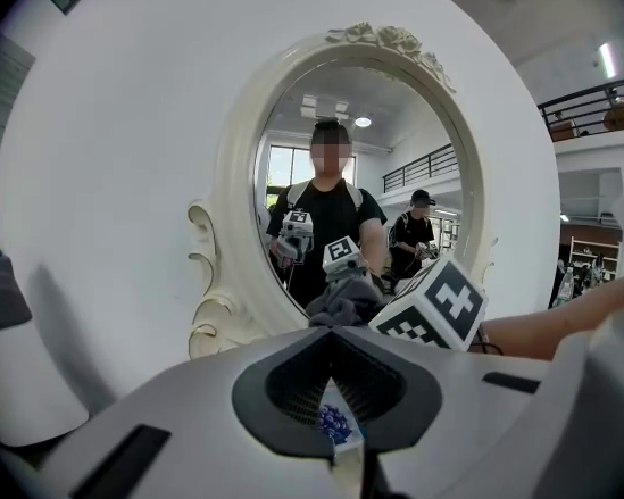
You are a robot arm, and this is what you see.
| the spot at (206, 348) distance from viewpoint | 22.8 centimetres |
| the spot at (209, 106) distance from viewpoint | 18.6 centimetres |
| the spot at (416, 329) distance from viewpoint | 11.3 centimetres |
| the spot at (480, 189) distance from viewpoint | 26.3 centimetres |
